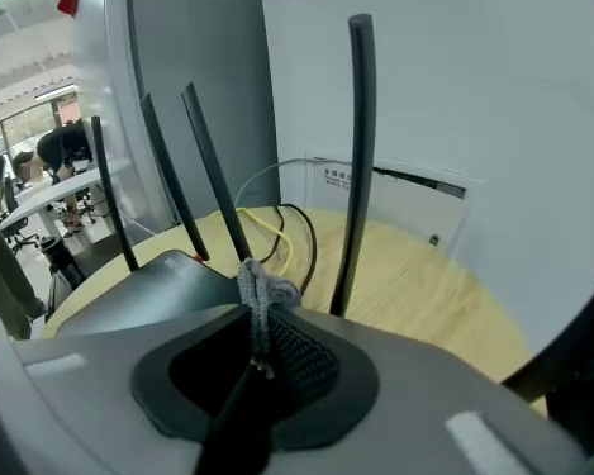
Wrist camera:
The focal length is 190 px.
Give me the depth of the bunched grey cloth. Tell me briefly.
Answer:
Roughly 10.7 centimetres.
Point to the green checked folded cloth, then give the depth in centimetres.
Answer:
I can't tell, because I don't see any green checked folded cloth.
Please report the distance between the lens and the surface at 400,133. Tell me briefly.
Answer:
I'd estimate 25.6 centimetres.
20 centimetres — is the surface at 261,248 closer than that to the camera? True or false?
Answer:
False
